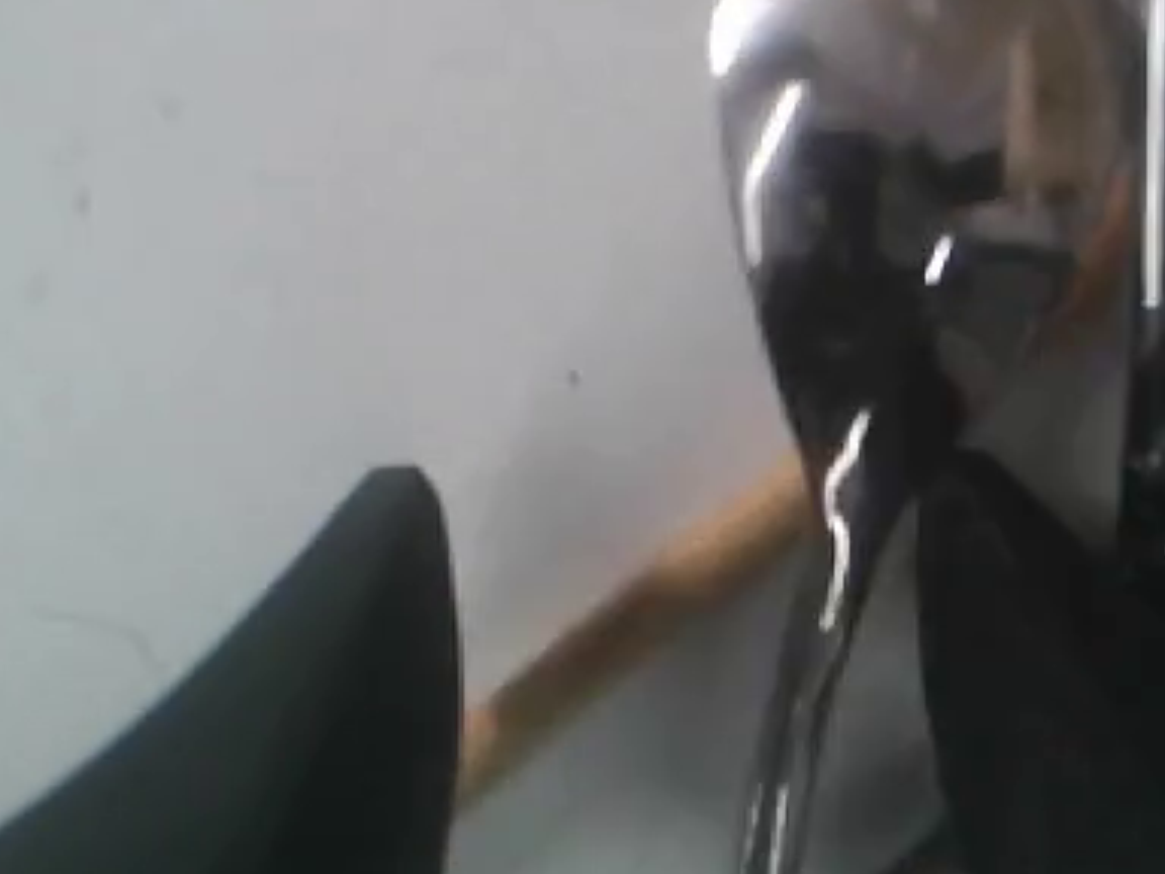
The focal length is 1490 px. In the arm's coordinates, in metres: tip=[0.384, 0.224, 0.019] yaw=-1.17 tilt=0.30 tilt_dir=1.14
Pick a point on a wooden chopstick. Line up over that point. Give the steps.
Wooden chopstick: pixel (656, 611)
Going straight down, the gripper lands at: (666, 609)
Offset right in the image ≈ 0.000 m
Offset up in the image ≈ 0.000 m
Image right, in the arm's axes = (cos(yaw), sin(yaw)) = (cos(-1.17), sin(-1.17)) = (0.390, -0.921)
Image up, in the arm's axes = (-sin(yaw), cos(yaw)) = (0.921, 0.390)
Move = offset right · image right + offset up · image up = 0.000 · (0.390, -0.921) + 0.000 · (0.921, 0.390) = (0.000, 0.000) m
Target = tip + move = (0.384, 0.224) + (0.000, 0.000) = (0.384, 0.224) m
Length of the move = √(0.000² + 0.000²) = 0.000 m
Lined up already (within 0.02 m)? 0.000 < 0.02, so yes
